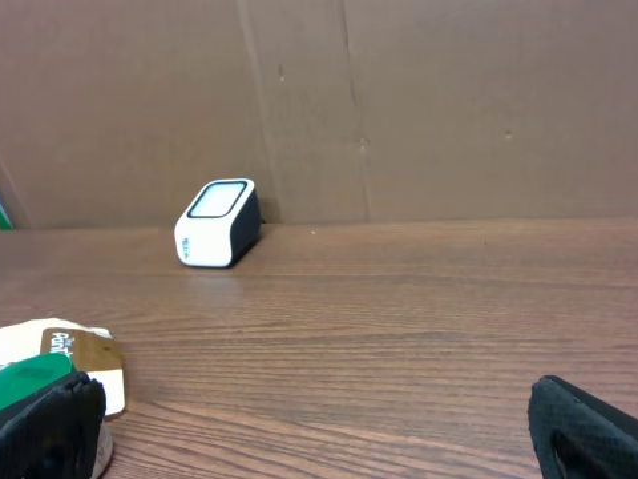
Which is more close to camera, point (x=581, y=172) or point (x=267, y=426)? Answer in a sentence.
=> That's point (x=267, y=426).
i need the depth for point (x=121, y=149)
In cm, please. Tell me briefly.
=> 76.8 centimetres.
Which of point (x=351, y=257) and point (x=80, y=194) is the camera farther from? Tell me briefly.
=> point (x=80, y=194)
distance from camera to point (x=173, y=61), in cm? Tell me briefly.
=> Estimated at 65.4 centimetres.
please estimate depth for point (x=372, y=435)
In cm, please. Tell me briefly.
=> Roughly 31.0 centimetres.
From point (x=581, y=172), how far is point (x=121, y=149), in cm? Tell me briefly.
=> Close to 72.5 centimetres.
